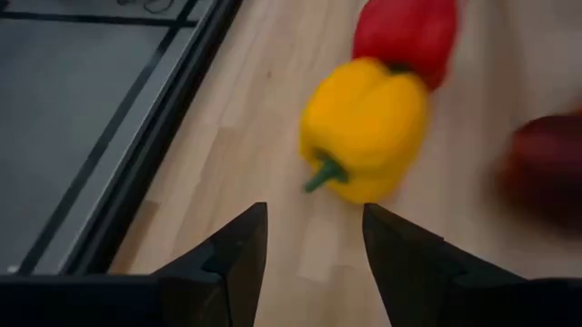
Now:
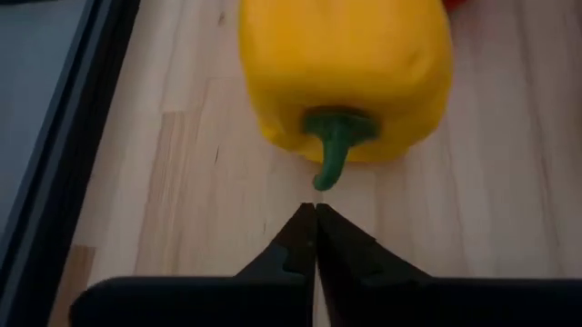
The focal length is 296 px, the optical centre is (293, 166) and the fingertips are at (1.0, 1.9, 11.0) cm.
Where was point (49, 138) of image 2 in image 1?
[144, 136]
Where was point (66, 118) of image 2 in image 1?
[157, 121]
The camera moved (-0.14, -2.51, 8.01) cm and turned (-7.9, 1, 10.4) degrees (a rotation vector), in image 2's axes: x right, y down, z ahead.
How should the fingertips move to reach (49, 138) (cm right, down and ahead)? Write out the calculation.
In image 1: (144, 136)
Lens distortion: small
Corrected for the turn = (144, 136) rotated by (7.9, -1, -10.4) degrees = (128, 123)
Parallax in x = 128 - 49 = 79 px
Pixels from centre = 128 - 293 = -165 px
Depth = (focal length * move right - pixels from centre * move ahead) / parallax = (296 * (-0.14) - (-165) * 8.01) / 79 = (-41.44 - (-1321.65)) / 79 = 1280.21 / 79 = 16.2 cm
Right of the camera = (x - centre x) * depth / focal length = (49 - 293) * 16.2 / 296 = -13.4 cm
Down from the camera = (y - centre y) * depth / focal length = (138 - 166) * 16.2 / 296 = -1.5 cm
Offset = (right, down, depth) - fingertips = (-13.4, -1.5, 16.2) - (1.0, 1.9, 11.0) = (-14.4, -3.4, 5.2) cm
Between the fingers? no
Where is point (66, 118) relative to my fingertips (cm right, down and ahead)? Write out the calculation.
In image 1: (157, 121)
Lens distortion: small
Corrected for the turn = (157, 121) rotated by (7.9, -1, -10.4) degrees = (137, 105)
Parallax in x = 137 - 66 = 71 px
Pixels from centre = 137 - 293 = -156 px
Depth = (focal length * move right - pixels from centre * move ahead) / parallax = (296 * (-0.14) - (-156) * 8.01) / 71 = (-41.44 - (-1249.56)) / 71 = 1208.12 / 71 = 17.0 cm
Right of the camera: about -13.2 cm
Down from the camera: about -2.8 cm
Offset = (right, down, depth) - fingertips = (-13.2, -2.8, 17.0) - (1.0, 1.9, 11.0) = (-14.2, -4.7, 6.0) cm
Between the fingers? no
